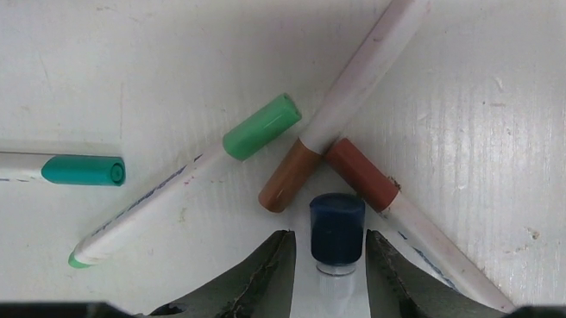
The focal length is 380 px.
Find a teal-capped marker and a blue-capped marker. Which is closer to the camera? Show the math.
Teal-capped marker: pixel (83, 169), depth ≈ 15.7 cm
Blue-capped marker: pixel (336, 229), depth ≈ 13.3 cm
Compare the depths: 13.3 < 15.7
Answer: blue-capped marker
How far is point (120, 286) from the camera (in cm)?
17.6
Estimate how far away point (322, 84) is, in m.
0.146
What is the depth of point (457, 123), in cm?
14.3
